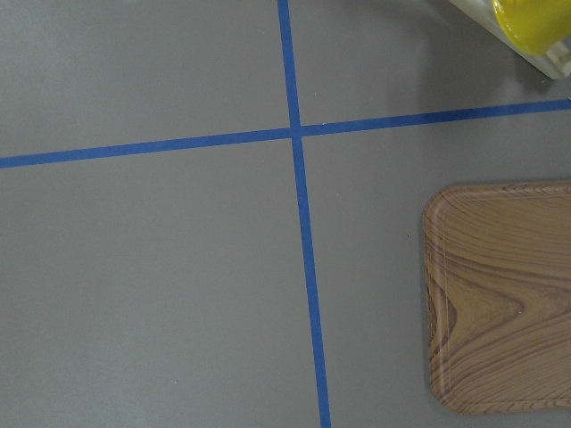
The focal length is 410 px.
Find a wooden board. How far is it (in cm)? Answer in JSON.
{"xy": [498, 241], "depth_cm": 39.4}
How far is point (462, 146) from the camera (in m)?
0.403
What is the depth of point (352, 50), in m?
0.402
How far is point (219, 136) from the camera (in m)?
0.408
